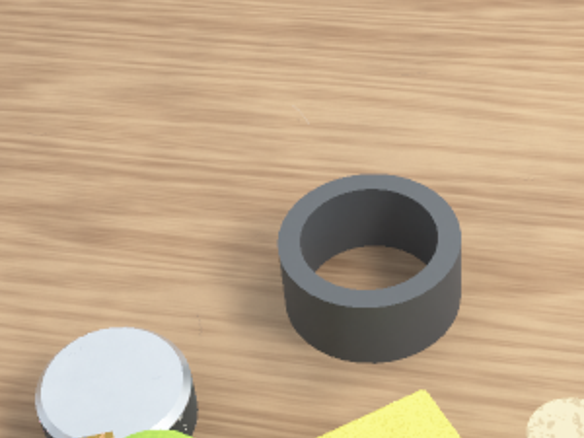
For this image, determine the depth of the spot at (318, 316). It's roughly 78.8 cm from the lens.
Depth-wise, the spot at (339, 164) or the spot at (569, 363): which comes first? That would be the spot at (569, 363).
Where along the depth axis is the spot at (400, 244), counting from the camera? Estimated at 85.5 cm.
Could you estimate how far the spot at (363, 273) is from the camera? It's roughly 84.9 cm from the lens.
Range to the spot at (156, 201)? The depth is 90.4 cm.
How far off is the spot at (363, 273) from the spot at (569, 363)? Straight line: 13.1 cm.
